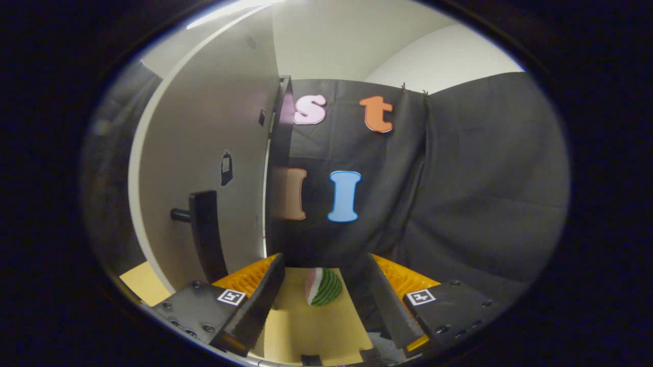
Determine whether the surface at (363, 114) or the black cloth wall at (459, 204) is closer to the camera.

The black cloth wall at (459, 204).

Distance from camera to the surface at (410, 207): does it exceed 200 cm?

No.

Can you tell if the surface at (286, 81) is closer to the camera than the surface at (400, 152)?

Yes.

What depth does the camera see the surface at (307, 235) at?

91.2 cm.

How far is the surface at (385, 242) from where the picture was taken?

92.2 cm.

Between the surface at (307, 235) and the black cloth wall at (459, 204), how far is it?

81.0 cm.

Could you estimate how far the surface at (337, 209) is from the camera?

88.2 cm.

